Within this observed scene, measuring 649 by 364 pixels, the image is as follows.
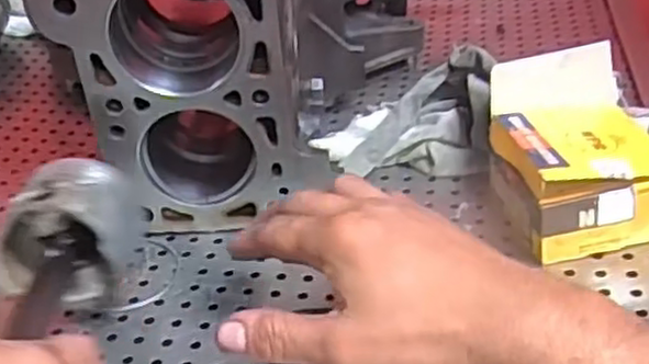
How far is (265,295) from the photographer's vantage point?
17.50 inches

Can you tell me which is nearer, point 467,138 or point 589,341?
point 589,341

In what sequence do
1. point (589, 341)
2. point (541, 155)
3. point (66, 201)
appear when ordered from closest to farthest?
point (589, 341) → point (66, 201) → point (541, 155)

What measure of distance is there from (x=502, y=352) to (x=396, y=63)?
0.411 metres

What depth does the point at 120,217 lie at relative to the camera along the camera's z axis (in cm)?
40.4

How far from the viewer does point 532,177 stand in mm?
436

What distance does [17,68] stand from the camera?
0.731 m

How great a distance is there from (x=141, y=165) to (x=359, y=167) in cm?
15.3

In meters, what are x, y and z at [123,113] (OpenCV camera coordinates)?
(-0.117, -0.040, 0.445)

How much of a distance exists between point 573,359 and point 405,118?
0.281 m

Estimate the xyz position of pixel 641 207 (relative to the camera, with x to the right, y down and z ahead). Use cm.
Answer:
(17.6, 1.4, 43.8)

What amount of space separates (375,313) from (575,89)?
243mm

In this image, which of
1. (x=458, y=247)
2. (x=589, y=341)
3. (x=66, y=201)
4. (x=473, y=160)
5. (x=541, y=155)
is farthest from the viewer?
(x=473, y=160)

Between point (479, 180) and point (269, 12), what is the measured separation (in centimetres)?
19.8

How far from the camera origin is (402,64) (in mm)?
682

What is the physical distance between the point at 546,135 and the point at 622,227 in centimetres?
6.8

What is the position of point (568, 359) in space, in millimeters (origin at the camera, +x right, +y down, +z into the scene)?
(89, 65, 288)

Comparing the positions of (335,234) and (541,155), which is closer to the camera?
(335,234)

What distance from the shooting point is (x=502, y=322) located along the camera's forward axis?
30.2 centimetres

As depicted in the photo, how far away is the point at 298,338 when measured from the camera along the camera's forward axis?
32.3 cm

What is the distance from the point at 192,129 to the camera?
51.6 cm

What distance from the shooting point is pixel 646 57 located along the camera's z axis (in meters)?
0.633

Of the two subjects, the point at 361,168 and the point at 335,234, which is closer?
the point at 335,234
